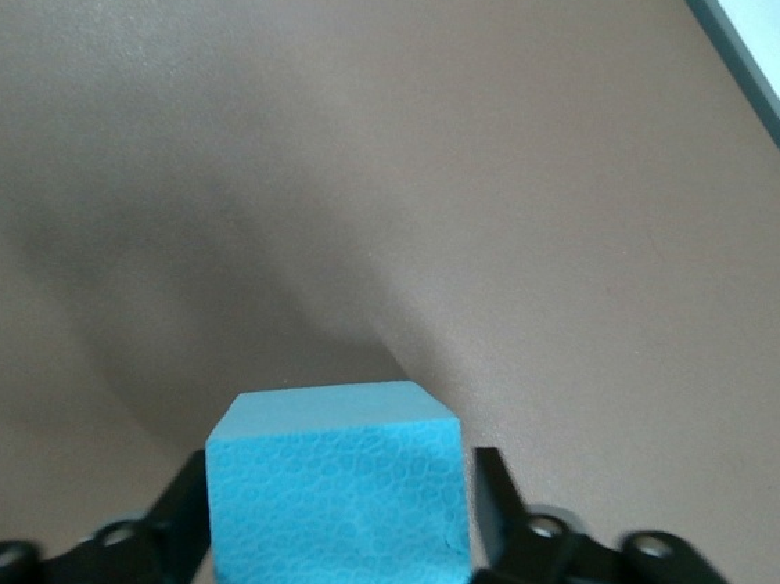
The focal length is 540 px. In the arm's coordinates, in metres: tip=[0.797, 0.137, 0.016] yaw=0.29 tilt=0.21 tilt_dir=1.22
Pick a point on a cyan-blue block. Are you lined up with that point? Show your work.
Cyan-blue block: at (337, 496)
Where the gripper would land: (349, 464)
Error right in the picture ≈ -0.005 m
Error up in the picture ≈ 0.005 m, after correcting for the viewing angle (in raw pixels, the point is below the landing spot)
Picture right, in the arm's axes = (cos(yaw), sin(yaw)) = (cos(0.29), sin(0.29)) = (0.958, 0.286)
Picture up, in the arm's axes = (-sin(yaw), cos(yaw)) = (-0.286, 0.958)
Move = error right * picture right + error up * picture up = -0.005 * (0.958, 0.286) + 0.005 * (-0.286, 0.958) = (-0.006, 0.003) m
Goal = tip + move = (0.797, 0.137) + (-0.006, 0.003) = (0.791, 0.140) m
Distance to move = sqrt((-0.006)^2 + 0.003^2) = 0.007 m
Lined up (within 0.02 m)? 0.007 < 0.02, so yes
